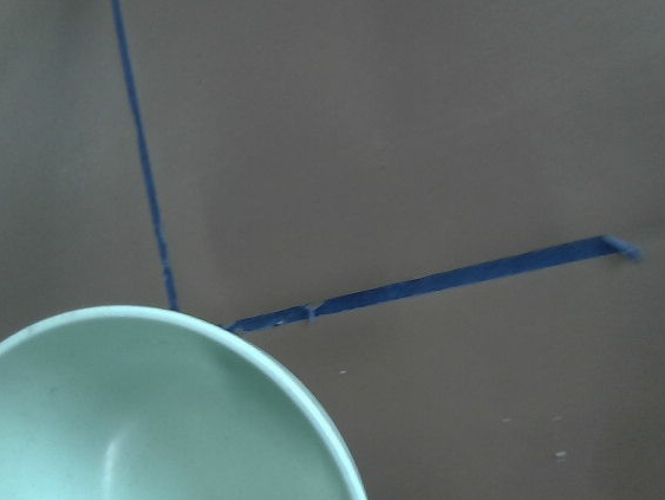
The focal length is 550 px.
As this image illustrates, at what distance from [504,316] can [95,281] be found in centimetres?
35.8

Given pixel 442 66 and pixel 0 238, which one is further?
pixel 0 238

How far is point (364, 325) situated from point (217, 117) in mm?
191

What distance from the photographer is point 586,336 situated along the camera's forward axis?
27.7 centimetres

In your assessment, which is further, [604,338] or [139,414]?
[604,338]

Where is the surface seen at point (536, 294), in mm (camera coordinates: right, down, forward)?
(107, 24, 289)

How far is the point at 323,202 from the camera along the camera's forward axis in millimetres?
358

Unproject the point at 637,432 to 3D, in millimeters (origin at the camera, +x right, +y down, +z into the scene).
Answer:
(147, 88, 265)

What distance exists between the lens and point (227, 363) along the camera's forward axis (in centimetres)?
18.4

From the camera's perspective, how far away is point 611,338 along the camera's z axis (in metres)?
0.271

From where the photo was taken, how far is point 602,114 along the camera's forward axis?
27.2cm

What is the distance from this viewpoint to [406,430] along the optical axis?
1.078ft

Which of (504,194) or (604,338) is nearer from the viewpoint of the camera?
(604,338)

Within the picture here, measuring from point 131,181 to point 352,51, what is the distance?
224 mm

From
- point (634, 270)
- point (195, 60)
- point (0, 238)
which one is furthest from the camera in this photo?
point (0, 238)

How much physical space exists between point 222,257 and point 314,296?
0.280 ft

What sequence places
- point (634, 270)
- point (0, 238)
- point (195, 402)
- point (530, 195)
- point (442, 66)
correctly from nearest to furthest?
1. point (195, 402)
2. point (634, 270)
3. point (530, 195)
4. point (442, 66)
5. point (0, 238)

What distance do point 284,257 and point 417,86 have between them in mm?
141

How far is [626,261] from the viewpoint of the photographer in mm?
267

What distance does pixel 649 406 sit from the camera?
263 mm

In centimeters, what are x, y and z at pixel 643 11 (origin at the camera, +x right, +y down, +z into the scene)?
(14.8, -11.4, 26.2)

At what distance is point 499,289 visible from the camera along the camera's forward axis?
29.9cm

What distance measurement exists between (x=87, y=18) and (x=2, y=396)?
41.8 cm
